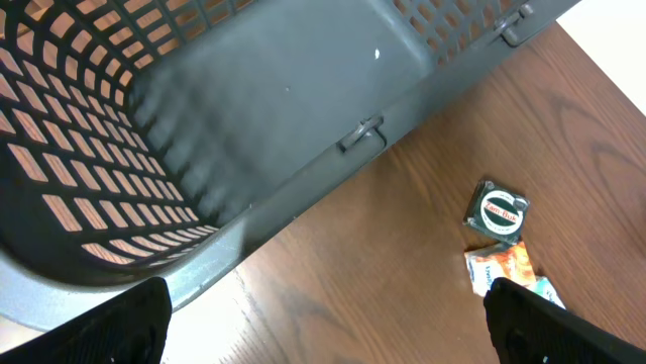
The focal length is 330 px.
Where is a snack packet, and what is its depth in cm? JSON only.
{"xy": [499, 261], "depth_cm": 39.5}
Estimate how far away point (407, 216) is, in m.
0.432
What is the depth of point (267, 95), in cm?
41.4
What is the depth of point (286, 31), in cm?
42.9
